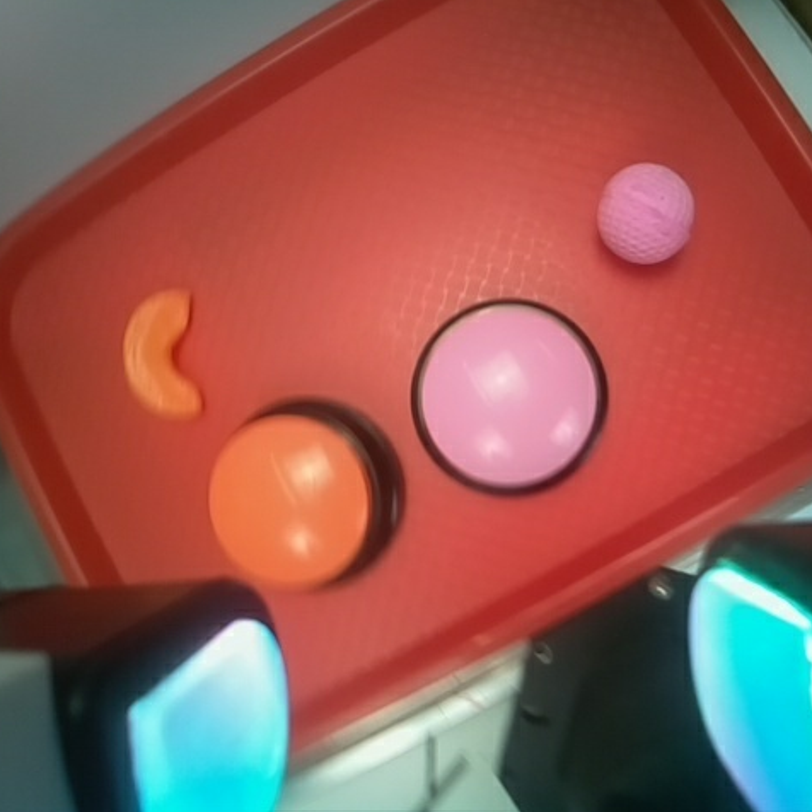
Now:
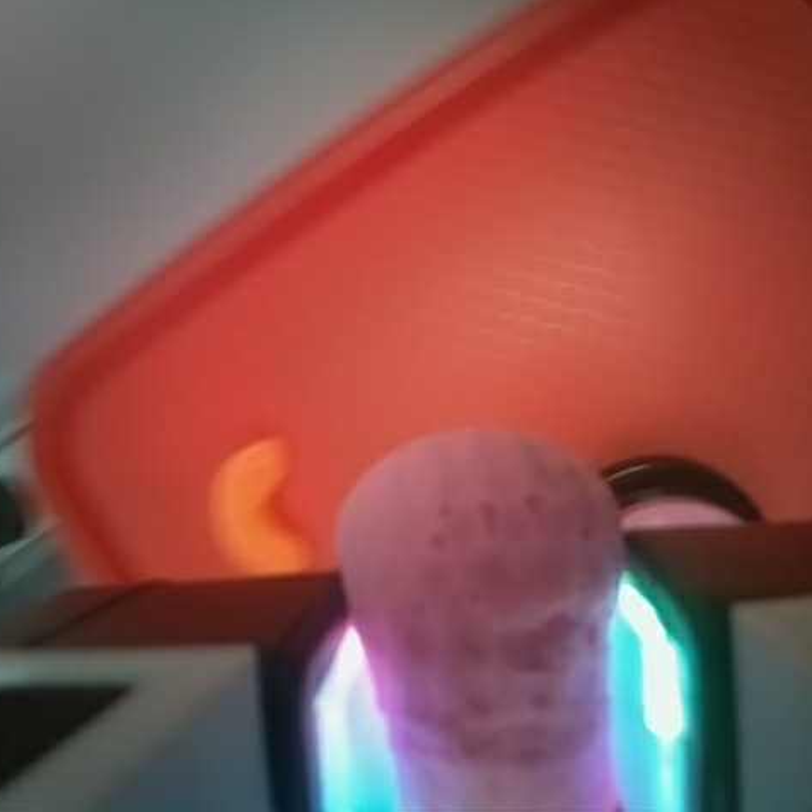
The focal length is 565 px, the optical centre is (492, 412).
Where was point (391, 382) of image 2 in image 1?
[292, 248]
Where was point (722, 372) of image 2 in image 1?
[568, 236]
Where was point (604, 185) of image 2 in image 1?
[472, 91]
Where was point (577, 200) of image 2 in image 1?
[450, 102]
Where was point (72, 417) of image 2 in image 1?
[18, 287]
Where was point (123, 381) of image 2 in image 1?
[67, 254]
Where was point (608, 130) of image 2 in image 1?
[475, 51]
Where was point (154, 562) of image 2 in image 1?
[70, 419]
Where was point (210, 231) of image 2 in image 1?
[155, 125]
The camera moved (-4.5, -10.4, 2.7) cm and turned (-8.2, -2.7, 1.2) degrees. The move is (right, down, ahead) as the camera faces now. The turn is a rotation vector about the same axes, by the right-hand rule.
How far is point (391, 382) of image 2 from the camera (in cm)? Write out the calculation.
Same point in image 1: (292, 248)
Lens distortion: small
With the camera's turn undone = (292, 248) rotated by (8.2, 2.7, -1.2) degrees = (307, 164)
Shift in y = 164 - 382 = -218 px
Pixels from centre = 164 - 412 = -248 px
Depth = (focal length * move down - pixels from centre * move ahead) / shift = (565 * (-10.4) - (-248) * 2.7) / (-218) = (-5876 - (-669.6)) / (-218) = -5206.4 / (-218) = 23.9 cm
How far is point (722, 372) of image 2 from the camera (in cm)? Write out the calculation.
Same point in image 1: (568, 236)
Lens distortion: small
With the camera's turn undone = (568, 236) rotated by (8.2, 2.7, -1.2) degrees = (596, 139)
Shift in y = 139 - 372 = -233 px
Pixels from centre = 139 - 412 = -273 px
Depth = (focal length * move down - pixels from centre * move ahead) / shift = (565 * (-10.4) - (-273) * 2.7) / (-233) = (-5876 - (-737.1)) / (-233) = -5138.9 / (-233) = 22.1 cm
